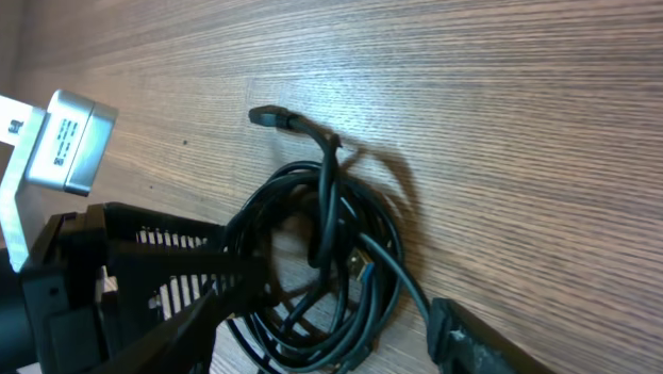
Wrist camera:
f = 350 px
The point at (603,251) lies at roughly 145 mm from the camera.
Between the point at (300,309) and the point at (563,202), the object deeper in the scene is the point at (300,309).
Relative to the camera, the point at (236,113) sits at a depth of 275 mm.
Looking through the camera, the point at (517,197) is about 164 mm away.
Comparing the point at (328,54) and the point at (133,157), the smaller distance from the camera belongs to the point at (328,54).
In the real scene, the point at (236,113) and the point at (133,157) are separated by 162 mm, point to point.
The vector from the point at (563,202) to the point at (328,54) has a length of 160 mm.
